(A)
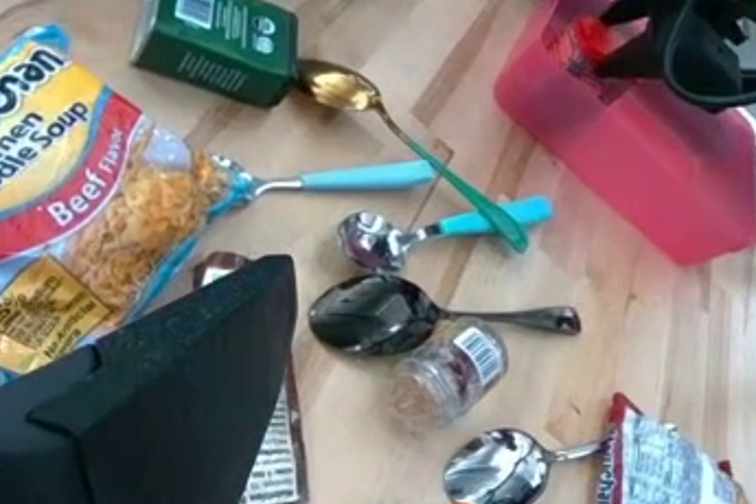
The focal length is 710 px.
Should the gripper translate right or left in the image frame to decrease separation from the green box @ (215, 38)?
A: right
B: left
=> B: left
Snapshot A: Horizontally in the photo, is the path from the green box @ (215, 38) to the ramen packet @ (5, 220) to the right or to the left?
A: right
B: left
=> B: left
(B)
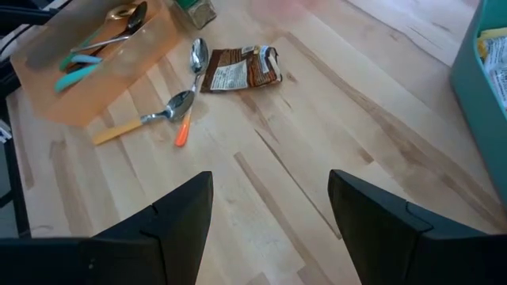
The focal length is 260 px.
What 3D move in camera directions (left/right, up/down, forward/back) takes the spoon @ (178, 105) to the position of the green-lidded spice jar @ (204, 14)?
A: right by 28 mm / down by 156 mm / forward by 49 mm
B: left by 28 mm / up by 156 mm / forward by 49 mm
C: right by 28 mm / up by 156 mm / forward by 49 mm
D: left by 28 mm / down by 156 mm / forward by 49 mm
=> C: right by 28 mm / up by 156 mm / forward by 49 mm
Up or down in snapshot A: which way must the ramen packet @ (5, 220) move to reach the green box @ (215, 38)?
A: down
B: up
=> B: up
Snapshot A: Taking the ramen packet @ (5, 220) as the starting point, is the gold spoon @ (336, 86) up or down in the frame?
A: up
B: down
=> A: up
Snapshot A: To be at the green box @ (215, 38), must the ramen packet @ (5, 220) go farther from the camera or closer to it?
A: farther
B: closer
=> A: farther
